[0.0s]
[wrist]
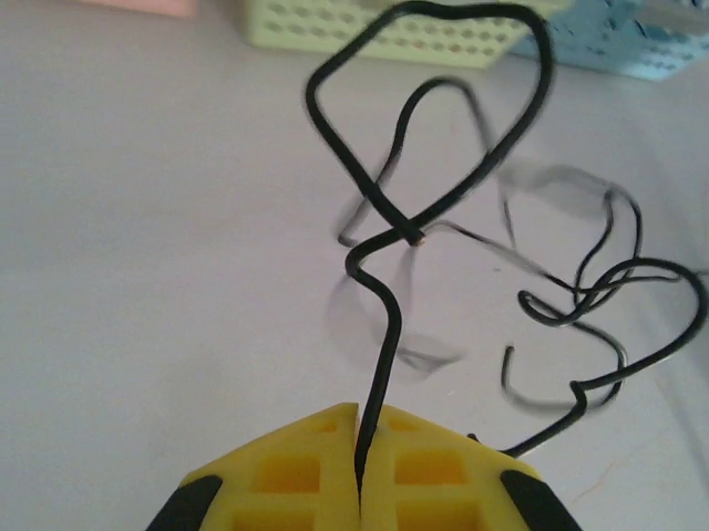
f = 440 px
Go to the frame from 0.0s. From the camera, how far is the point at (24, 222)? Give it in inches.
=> ~8.7 inches.
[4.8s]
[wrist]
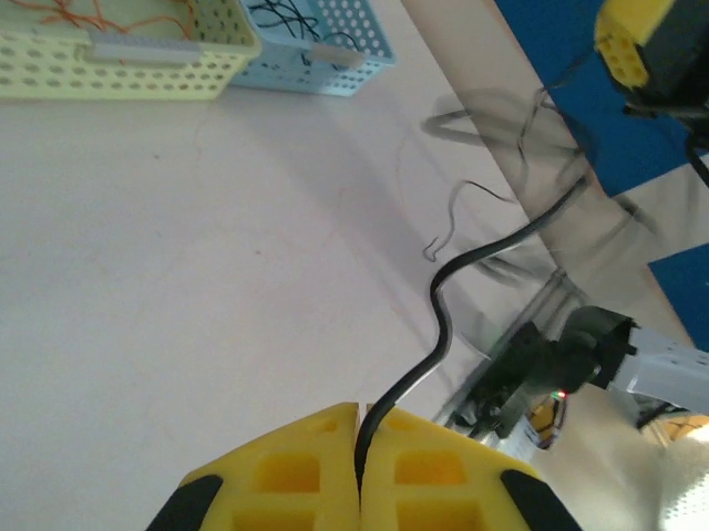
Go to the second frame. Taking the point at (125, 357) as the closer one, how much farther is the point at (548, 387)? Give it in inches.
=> ~8.7 inches.
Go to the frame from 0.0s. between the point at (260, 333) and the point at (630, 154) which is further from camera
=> The point at (630, 154).
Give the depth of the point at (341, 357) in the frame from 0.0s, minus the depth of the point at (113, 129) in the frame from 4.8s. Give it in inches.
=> -3.8 inches.
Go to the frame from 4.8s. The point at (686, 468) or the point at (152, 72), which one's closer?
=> The point at (152, 72).
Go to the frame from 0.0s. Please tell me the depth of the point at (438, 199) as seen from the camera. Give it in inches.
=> ~12.0 inches.
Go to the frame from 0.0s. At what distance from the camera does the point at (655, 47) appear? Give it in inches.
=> ~14.4 inches.
